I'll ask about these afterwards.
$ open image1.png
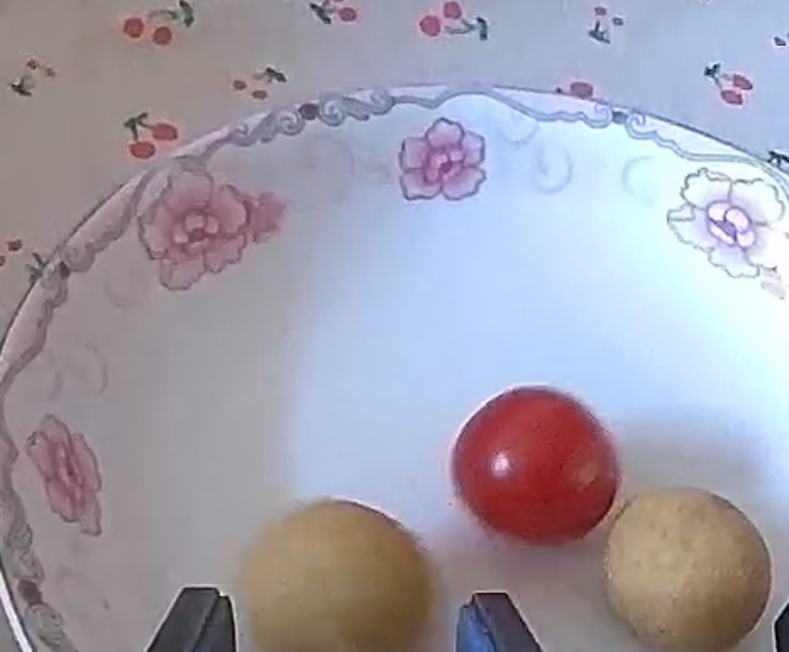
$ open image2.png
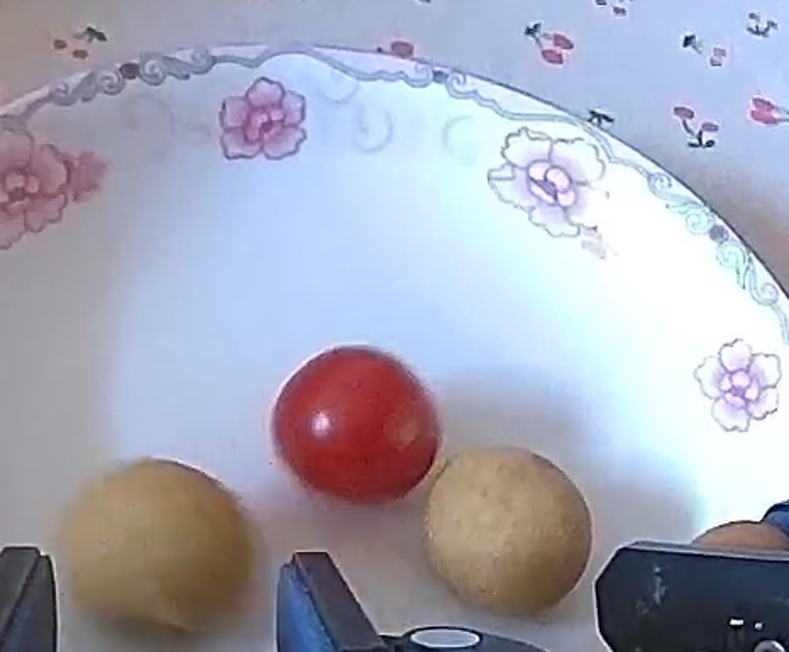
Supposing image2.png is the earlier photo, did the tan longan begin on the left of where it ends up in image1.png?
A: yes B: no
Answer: A
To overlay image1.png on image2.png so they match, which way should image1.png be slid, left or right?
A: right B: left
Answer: B
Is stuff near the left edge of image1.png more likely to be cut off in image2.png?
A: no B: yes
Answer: B
